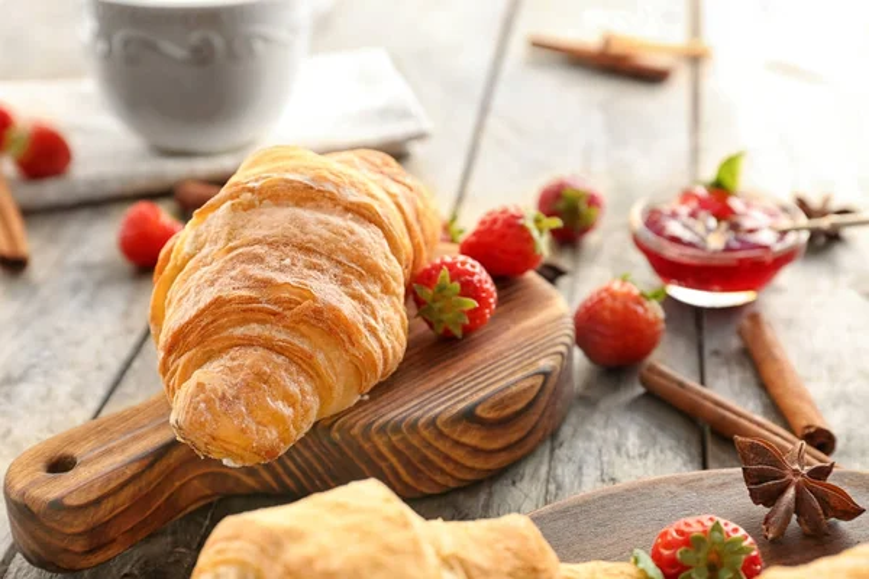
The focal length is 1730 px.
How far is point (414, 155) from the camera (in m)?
0.867
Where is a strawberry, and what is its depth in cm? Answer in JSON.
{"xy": [510, 241], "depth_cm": 66.6}
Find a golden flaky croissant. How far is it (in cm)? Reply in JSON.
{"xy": [287, 297], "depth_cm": 57.1}
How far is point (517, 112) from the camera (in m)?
0.922
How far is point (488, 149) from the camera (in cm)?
87.4
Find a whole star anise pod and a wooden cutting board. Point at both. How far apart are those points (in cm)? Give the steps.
Whole star anise pod: pixel (792, 488), depth ≈ 56.0 cm
Wooden cutting board: pixel (370, 439), depth ≈ 58.7 cm
Offset in the image plane ≈ 13.9 cm
Depth offset = 58.7 - 56.0 = 2.7 cm
Straight-line distance = sqrt(offset in the image plane^2 + depth offset^2) = sqrt(13.9^2 + 2.7^2) = 14.2 cm
